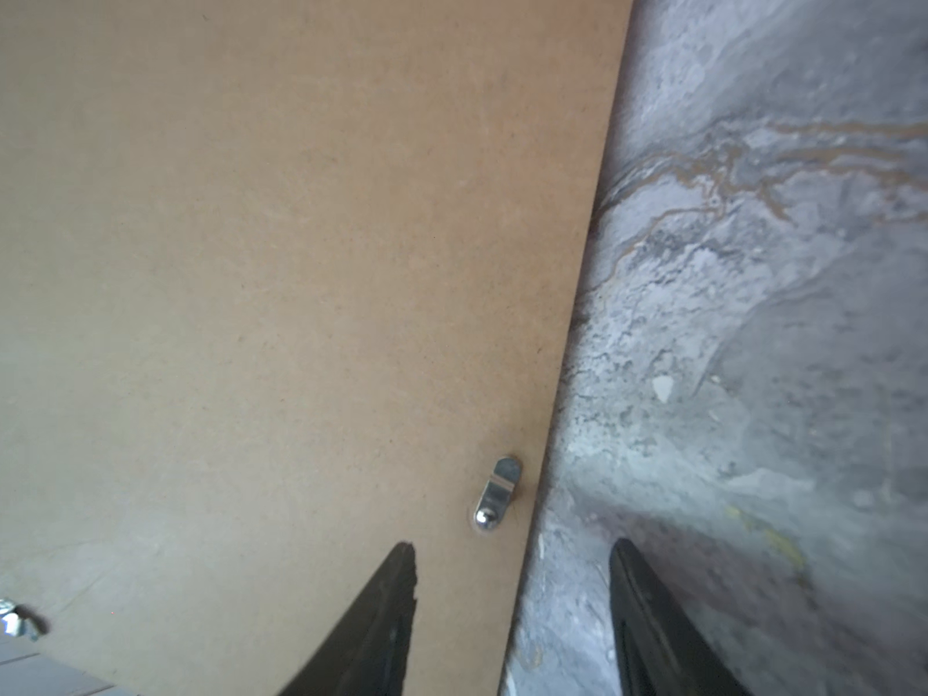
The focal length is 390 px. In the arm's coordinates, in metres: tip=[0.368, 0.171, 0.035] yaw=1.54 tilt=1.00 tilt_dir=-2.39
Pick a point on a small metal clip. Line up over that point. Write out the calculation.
Small metal clip: pixel (489, 513)
Going straight down, the gripper lands at: (562, 544)
Offset right in the picture ≈ -0.014 m
Offset up in the picture ≈ 0.008 m
Picture right, in the arm's axes = (cos(yaw), sin(yaw)) = (cos(1.54), sin(1.54)) = (0.031, 1.000)
Picture up, in the arm's axes = (-sin(yaw), cos(yaw)) = (-1.000, 0.031)
Move = offset right × picture right + offset up × picture up = -0.014 × (0.031, 1.000) + 0.008 × (-1.000, 0.031) = (-0.008, -0.014) m
Target = tip + move = (0.368, 0.171) + (-0.008, -0.014) = (0.360, 0.157) m
Distance to move = √((-0.008)² + (-0.014)²) = 0.016 m
Lined up before moving (within 0.02 m)? 0.016 < 0.02, so yes
